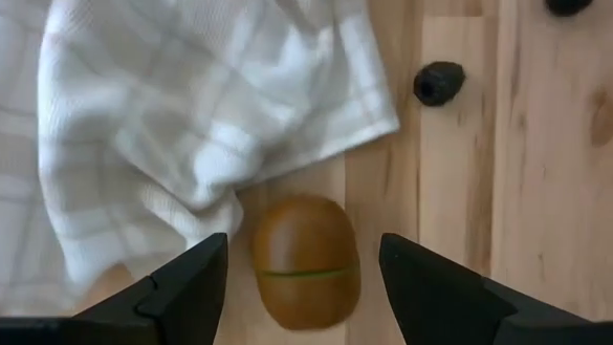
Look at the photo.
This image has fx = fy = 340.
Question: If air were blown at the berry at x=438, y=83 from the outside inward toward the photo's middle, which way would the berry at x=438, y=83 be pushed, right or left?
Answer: left

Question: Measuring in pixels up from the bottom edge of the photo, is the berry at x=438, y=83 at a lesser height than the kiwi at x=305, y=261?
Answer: no

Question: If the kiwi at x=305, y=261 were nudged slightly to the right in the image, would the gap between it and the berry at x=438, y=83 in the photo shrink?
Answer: yes

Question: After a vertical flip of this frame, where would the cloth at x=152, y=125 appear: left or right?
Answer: left

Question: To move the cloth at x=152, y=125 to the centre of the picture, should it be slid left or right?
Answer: right

